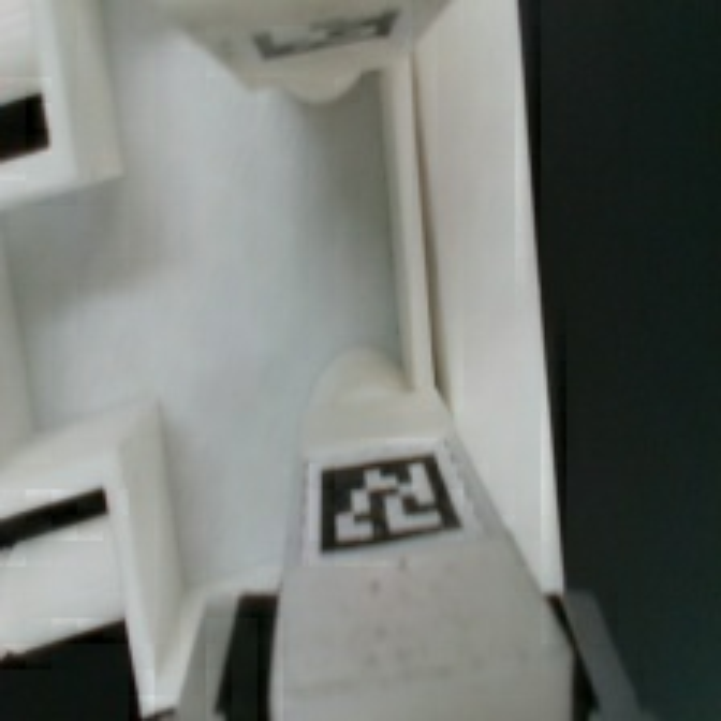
In this picture, how far from the camera is the spot at column 445, row 217?
(A) 7.3 cm (B) 5.0 cm (C) 10.5 cm
-> C
When you look at this picture and think about how far things are from the camera, which would you say is nearer, the spot at column 165, row 288 or the spot at column 111, row 477?
(A) the spot at column 111, row 477 (B) the spot at column 165, row 288
-> A
What's the distance to the spot at column 519, row 474 from the camera position?
(A) 11.1 cm (B) 51.0 cm (C) 23.8 cm
-> A
Determine the distance from the spot at column 294, row 333 to the spot at column 111, row 477.
(A) 9.4 cm (B) 4.7 cm
-> B
